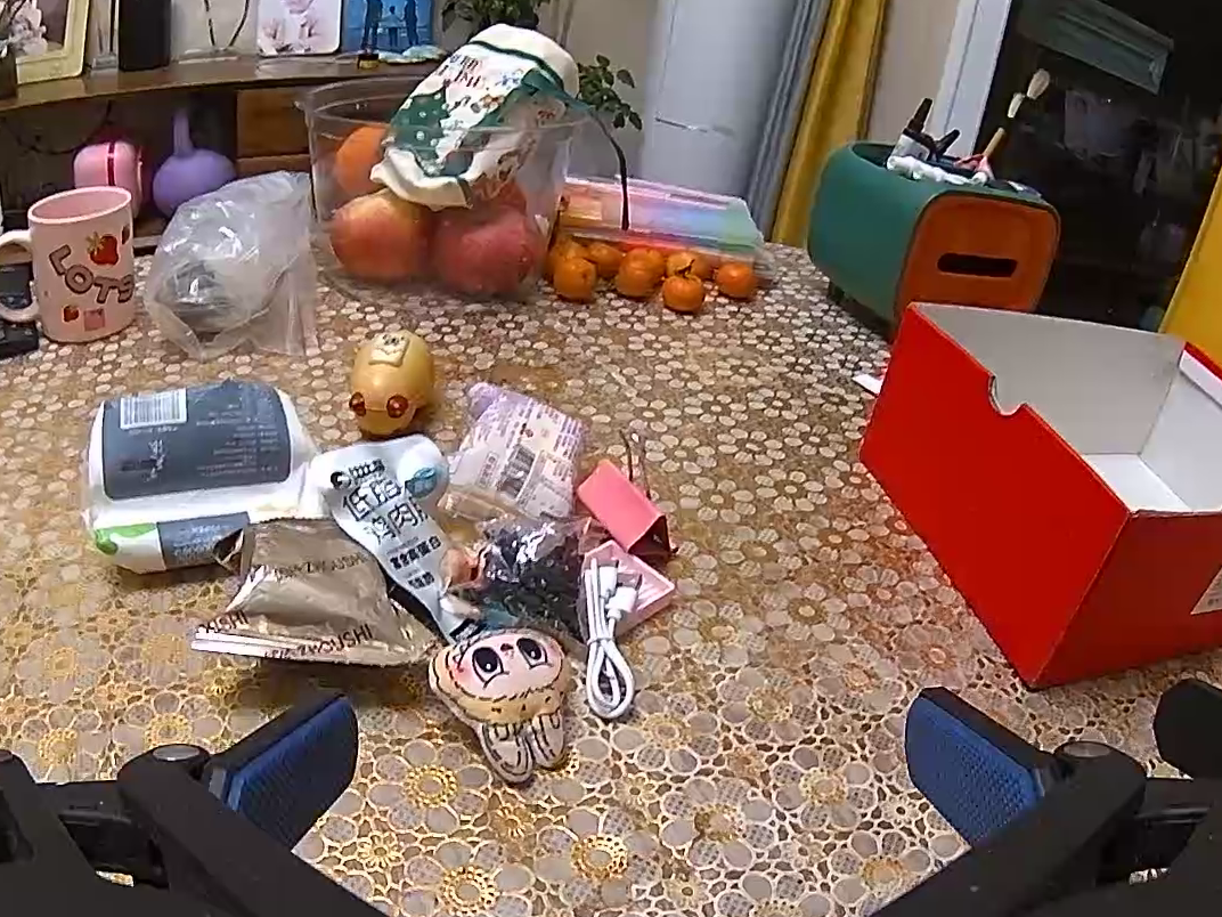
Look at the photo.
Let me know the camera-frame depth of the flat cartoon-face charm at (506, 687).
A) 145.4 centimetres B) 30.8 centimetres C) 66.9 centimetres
B)

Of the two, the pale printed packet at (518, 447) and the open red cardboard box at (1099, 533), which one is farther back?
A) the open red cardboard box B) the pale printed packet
B)

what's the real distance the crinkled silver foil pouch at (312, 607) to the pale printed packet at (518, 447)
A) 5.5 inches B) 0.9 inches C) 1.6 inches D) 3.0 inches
A)

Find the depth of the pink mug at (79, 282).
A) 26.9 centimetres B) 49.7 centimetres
B)

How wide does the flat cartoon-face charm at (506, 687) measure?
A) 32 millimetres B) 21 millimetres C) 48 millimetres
C)

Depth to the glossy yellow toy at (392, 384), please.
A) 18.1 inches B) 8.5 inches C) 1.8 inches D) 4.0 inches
A)

